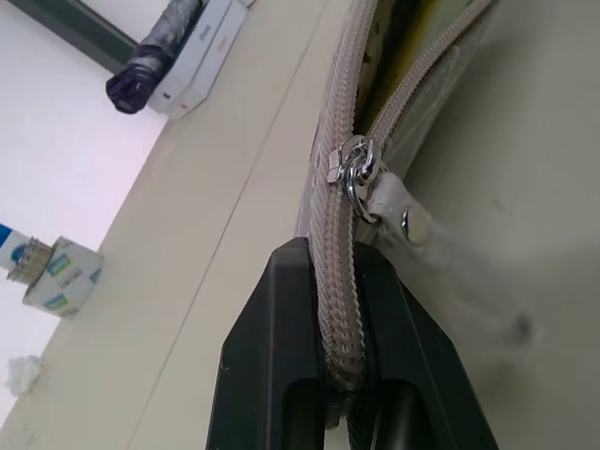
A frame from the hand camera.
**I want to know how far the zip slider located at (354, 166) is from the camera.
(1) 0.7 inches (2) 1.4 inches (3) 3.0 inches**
(3)

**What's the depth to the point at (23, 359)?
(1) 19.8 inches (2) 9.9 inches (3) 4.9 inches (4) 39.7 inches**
(1)

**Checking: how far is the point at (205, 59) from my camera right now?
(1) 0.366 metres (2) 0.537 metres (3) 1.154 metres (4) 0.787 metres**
(2)

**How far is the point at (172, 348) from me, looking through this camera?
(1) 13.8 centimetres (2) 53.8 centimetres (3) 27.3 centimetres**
(3)

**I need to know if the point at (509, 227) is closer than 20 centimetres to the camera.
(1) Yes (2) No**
(1)

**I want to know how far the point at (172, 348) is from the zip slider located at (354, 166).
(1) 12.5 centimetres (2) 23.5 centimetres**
(2)

